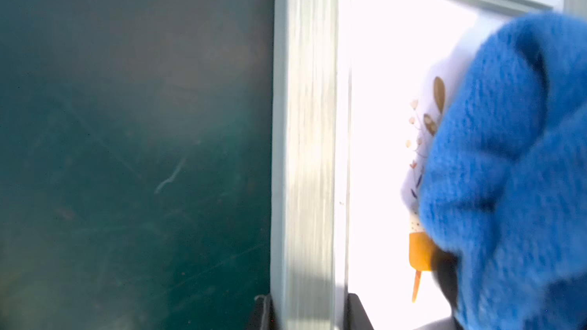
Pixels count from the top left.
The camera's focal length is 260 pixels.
Q: in the gripper's frame, how should the end effector translate to align with the blue plush cloth near [556, 186]? Answer: 2.6 inches to the right; 1.8 inches up
Estimate the camera's range to the blue plush cloth near [556, 186]. Answer: 2.8 inches
